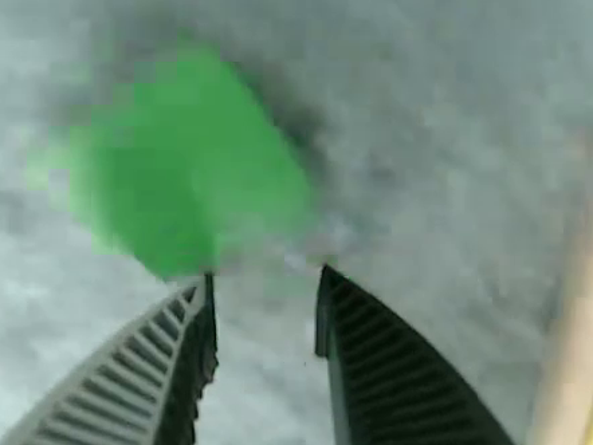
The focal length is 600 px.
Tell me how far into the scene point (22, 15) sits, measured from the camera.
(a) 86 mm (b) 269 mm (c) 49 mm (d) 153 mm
(a) 86 mm
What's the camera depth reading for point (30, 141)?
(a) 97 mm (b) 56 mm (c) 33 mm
(a) 97 mm
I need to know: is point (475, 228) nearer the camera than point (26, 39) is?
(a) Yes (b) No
(b) No
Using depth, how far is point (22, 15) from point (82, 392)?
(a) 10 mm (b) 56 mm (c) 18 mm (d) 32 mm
(b) 56 mm
